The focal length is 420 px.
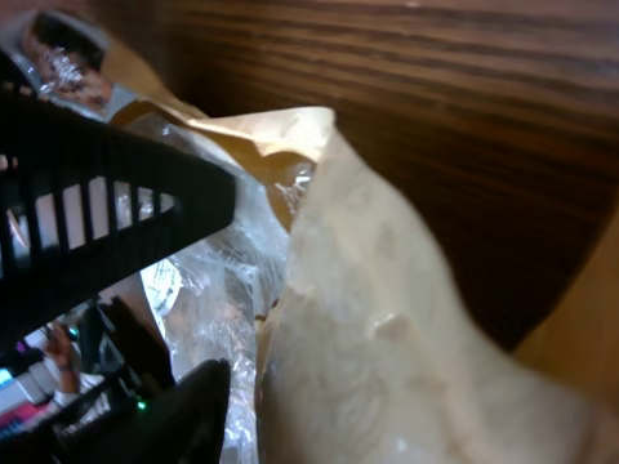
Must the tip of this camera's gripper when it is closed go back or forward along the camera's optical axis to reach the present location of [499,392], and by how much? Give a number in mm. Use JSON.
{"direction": "back", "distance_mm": 23}

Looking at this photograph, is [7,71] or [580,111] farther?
[7,71]

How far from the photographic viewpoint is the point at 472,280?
88 millimetres

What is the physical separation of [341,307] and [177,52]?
0.342 ft

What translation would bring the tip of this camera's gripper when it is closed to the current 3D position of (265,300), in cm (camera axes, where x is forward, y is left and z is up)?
(3.3, 2.1, 1.4)

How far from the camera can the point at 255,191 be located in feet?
0.393

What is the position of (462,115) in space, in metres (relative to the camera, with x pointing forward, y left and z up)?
(0.075, -0.028, 0.021)

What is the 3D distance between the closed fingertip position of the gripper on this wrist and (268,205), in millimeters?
51

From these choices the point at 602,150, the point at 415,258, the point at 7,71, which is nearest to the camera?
the point at 602,150

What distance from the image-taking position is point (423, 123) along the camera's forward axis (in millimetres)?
81

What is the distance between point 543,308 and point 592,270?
0.045ft

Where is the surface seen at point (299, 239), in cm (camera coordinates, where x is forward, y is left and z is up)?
(10.4, 0.2, -0.2)

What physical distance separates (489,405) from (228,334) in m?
0.094

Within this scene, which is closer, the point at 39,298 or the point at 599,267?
the point at 599,267

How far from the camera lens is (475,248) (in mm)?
84

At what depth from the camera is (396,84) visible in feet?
0.271

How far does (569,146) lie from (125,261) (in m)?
0.095

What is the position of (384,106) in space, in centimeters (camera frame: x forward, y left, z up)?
(8.7, -1.6, 2.7)

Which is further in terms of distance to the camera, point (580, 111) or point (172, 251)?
point (172, 251)

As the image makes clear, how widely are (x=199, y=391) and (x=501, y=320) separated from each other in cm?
6.3

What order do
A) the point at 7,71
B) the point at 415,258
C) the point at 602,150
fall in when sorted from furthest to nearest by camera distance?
the point at 7,71
the point at 415,258
the point at 602,150

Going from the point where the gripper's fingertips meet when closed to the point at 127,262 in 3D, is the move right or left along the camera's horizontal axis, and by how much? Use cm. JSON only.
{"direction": "left", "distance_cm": 5.0}

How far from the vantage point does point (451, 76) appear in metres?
0.073

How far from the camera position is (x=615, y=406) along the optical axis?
6.9 cm

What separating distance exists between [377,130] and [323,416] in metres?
0.064

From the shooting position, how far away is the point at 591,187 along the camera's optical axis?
6.3 centimetres

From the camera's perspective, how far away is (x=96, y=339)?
0.423 metres
